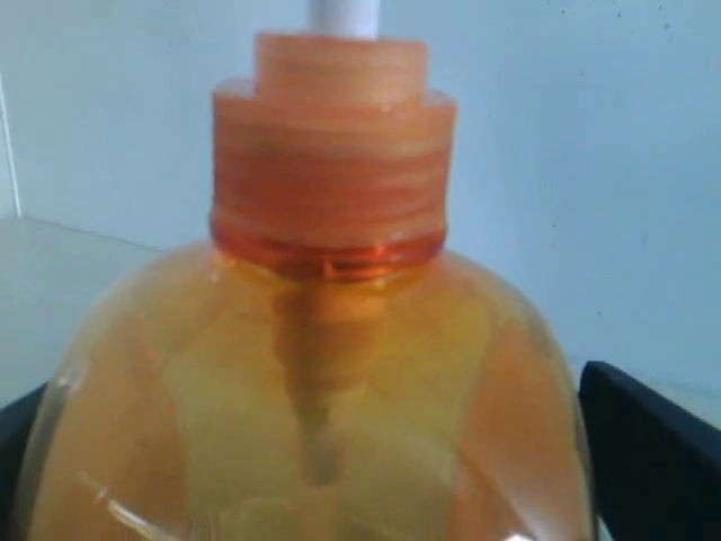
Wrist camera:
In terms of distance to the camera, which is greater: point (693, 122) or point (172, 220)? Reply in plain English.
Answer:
Ranking point (693, 122) and point (172, 220) by depth, the farther comes out as point (172, 220).
